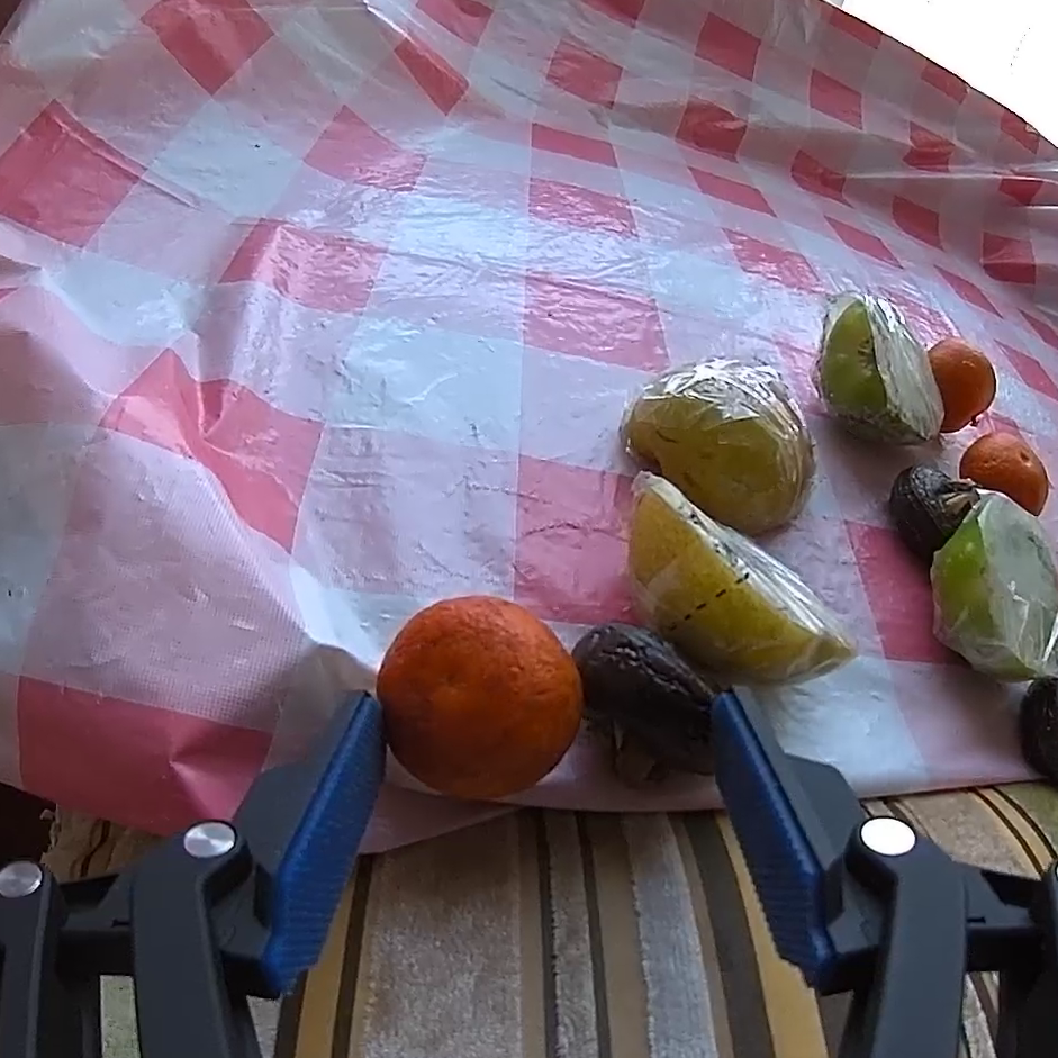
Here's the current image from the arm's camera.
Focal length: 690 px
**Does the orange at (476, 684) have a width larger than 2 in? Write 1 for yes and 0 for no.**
0

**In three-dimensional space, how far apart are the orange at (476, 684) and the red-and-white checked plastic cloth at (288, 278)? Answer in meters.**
0.182 m

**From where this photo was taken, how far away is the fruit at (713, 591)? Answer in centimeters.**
13.6 cm

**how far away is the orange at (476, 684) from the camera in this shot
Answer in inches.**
4.6 in

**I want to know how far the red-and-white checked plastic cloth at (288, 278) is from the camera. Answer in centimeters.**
22.7 cm

